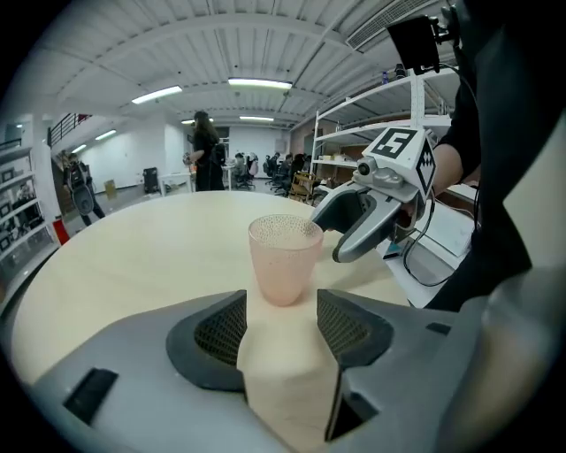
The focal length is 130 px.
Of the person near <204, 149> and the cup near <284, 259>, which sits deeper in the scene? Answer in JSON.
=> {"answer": "person"}
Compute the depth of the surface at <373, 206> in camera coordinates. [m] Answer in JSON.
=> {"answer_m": 0.144}
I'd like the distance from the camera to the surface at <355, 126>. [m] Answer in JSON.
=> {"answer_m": 2.021}
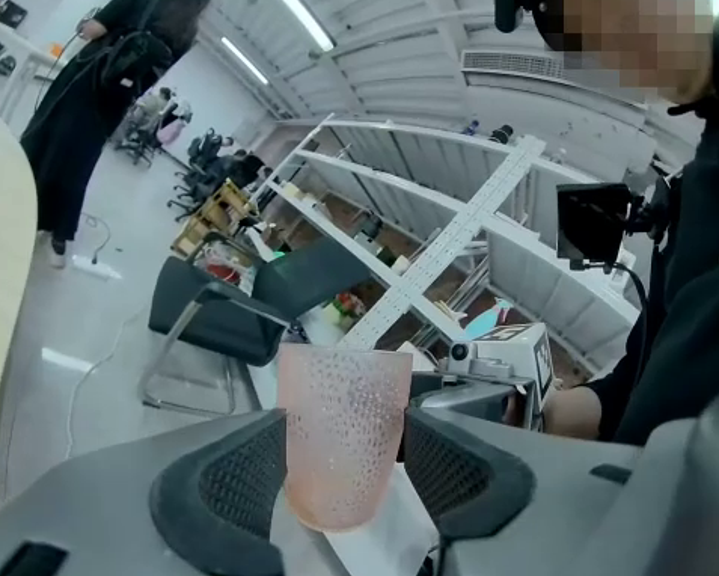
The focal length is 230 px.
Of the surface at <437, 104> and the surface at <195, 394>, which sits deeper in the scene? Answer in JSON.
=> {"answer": "surface at <437, 104>"}
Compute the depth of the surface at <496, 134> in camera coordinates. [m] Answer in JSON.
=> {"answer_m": 1.054}
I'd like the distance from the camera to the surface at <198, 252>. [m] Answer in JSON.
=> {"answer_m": 0.939}
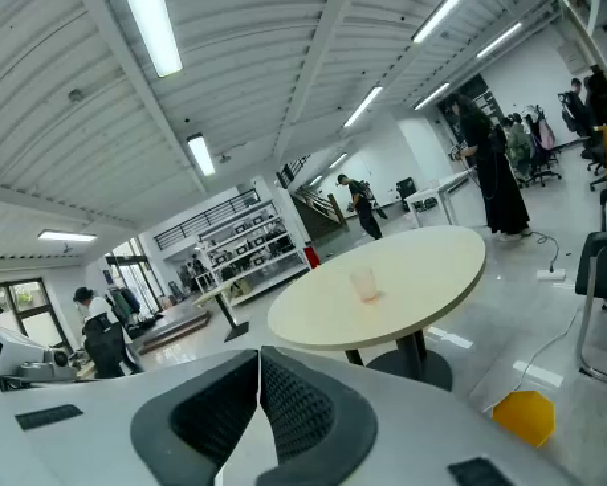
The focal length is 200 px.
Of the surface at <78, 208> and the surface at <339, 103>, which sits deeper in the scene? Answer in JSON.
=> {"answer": "surface at <339, 103>"}
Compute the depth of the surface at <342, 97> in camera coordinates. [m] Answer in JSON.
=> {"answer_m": 3.592}
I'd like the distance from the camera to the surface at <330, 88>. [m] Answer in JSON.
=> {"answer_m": 3.097}
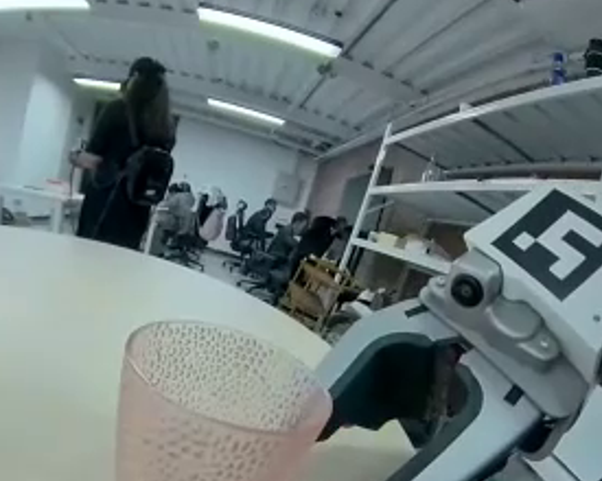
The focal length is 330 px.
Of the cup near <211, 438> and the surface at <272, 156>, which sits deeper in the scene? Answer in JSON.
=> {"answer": "surface at <272, 156>"}
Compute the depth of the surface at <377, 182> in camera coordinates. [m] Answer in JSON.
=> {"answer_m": 2.921}
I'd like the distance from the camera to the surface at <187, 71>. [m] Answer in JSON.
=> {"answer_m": 5.024}
